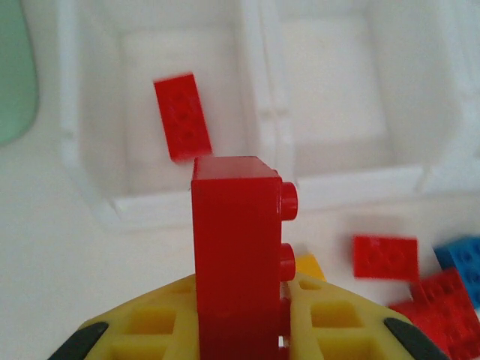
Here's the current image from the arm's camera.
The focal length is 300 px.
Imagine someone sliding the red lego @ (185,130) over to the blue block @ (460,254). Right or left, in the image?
Right

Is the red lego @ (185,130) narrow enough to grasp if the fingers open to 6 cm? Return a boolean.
True

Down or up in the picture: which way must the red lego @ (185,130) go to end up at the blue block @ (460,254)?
Down

